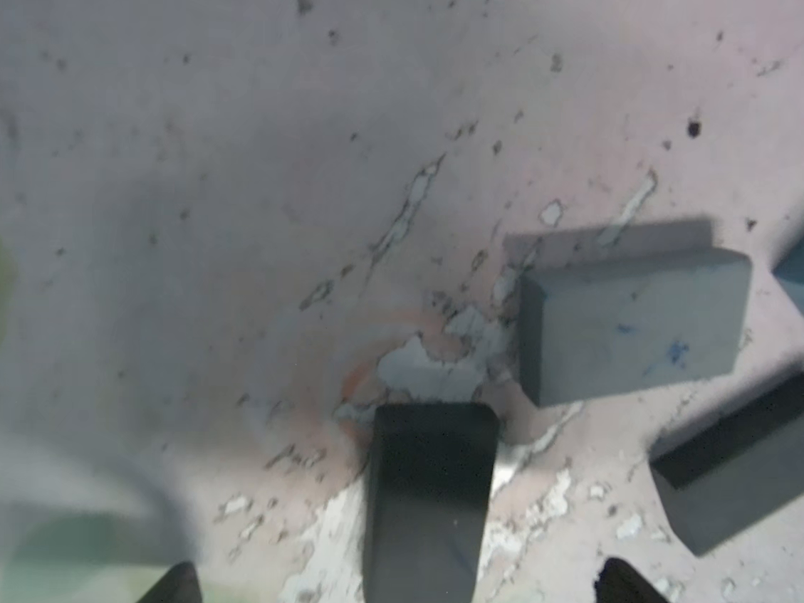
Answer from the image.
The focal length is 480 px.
Operator: Tell me: right or left, which direction moves the gripper away from the dark eraser at pixel (777, 446)?
A) right
B) left
Robot: B)
Operator: Along the camera's axes, how far is it from the dark eraser at pixel (777, 446) to the grey eraser at pixel (624, 327) in each of left/right, up/down and forward/back?
A) right 4.3 centimeters, down 2.6 centimeters, back 1.8 centimeters
B) left 4.3 centimeters, up 2.6 centimeters, back 1.8 centimeters
C) right 4.3 centimeters, up 2.6 centimeters, back 1.8 centimeters
D) left 4.3 centimeters, down 2.6 centimeters, back 1.8 centimeters
Robot: B)
